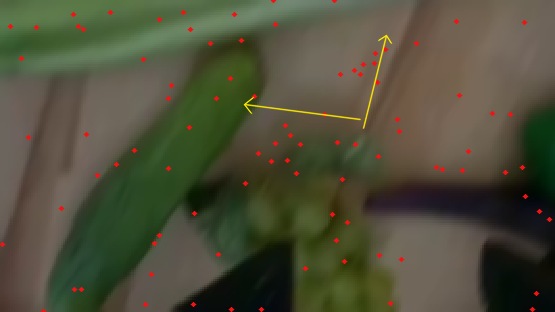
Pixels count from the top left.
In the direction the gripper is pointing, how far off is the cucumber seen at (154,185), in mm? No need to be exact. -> 106 mm more.
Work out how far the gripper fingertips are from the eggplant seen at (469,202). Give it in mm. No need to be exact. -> Around 193 mm, I'd say.
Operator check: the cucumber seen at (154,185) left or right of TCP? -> Left, as far as I can tell.
